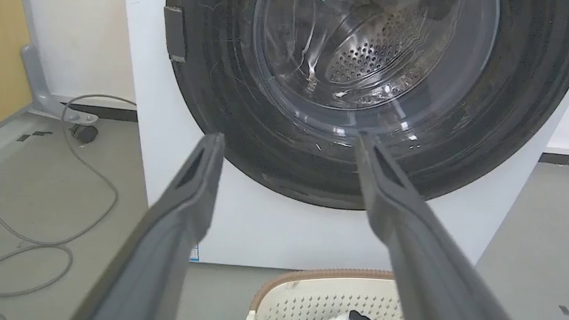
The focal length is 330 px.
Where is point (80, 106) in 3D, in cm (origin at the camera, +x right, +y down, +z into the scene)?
(-65.0, -17.0, 105.4)

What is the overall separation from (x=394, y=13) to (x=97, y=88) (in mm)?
943

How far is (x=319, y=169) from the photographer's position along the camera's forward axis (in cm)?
48.0

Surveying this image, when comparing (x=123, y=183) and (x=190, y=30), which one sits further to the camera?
(x=123, y=183)

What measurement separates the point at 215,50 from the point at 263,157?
159 mm

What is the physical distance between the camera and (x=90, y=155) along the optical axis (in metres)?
0.93

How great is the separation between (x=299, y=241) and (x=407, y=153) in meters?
0.25

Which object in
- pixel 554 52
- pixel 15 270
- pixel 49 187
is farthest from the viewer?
pixel 49 187

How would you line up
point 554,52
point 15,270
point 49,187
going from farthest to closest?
1. point 49,187
2. point 15,270
3. point 554,52

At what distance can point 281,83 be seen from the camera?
1.543ft

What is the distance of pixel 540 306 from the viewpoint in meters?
0.68

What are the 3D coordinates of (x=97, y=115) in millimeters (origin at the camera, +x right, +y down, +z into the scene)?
(-604, -142, 1071)

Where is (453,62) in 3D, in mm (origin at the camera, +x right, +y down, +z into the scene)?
(242, -138, 454)

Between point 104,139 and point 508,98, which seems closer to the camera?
point 508,98

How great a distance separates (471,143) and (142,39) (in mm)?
457

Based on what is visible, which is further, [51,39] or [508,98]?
[51,39]

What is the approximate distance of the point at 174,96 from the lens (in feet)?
1.48

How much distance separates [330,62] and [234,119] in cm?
16.4

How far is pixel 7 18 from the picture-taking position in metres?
0.81

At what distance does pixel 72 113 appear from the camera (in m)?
0.98

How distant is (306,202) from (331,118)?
0.438 ft

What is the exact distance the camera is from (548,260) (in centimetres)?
77.2

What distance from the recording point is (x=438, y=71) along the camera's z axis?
18.70 inches
